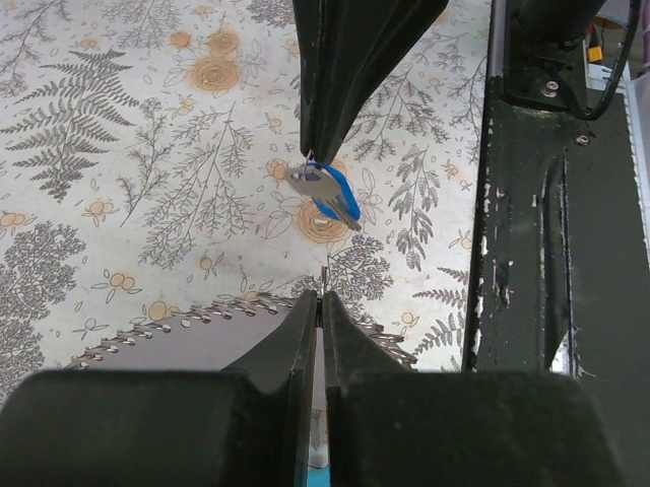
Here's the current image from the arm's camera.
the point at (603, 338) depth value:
252 millimetres.
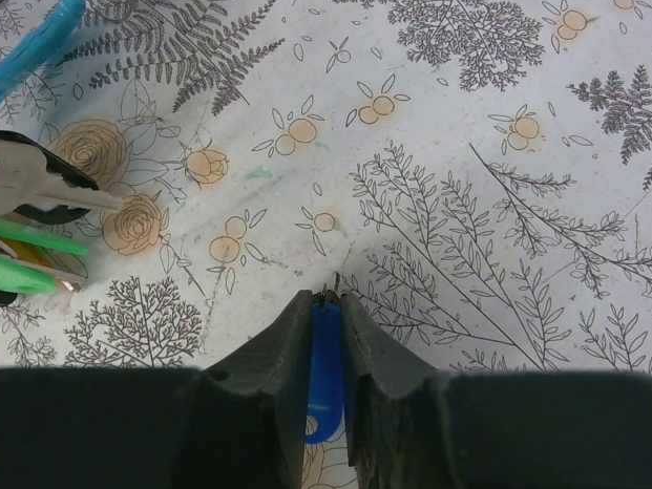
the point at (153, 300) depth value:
162 millimetres.
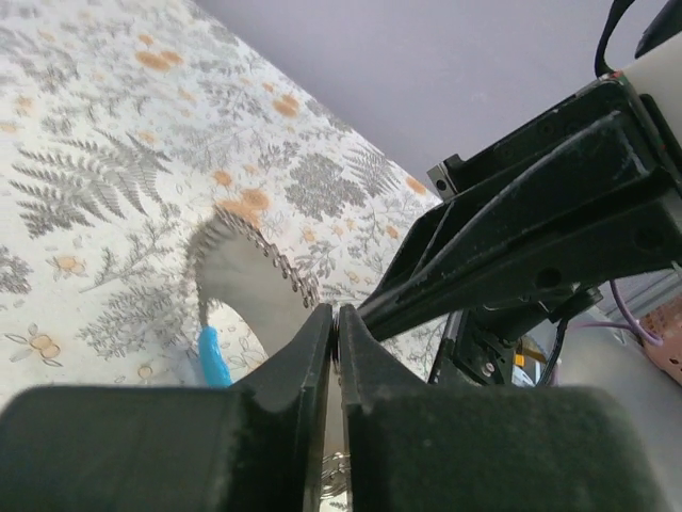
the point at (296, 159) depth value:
524 millimetres.
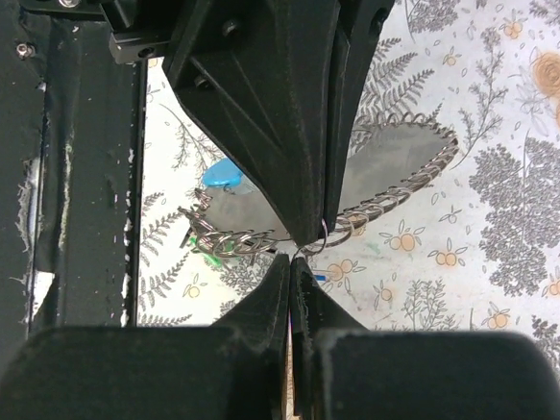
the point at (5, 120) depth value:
264 millimetres.
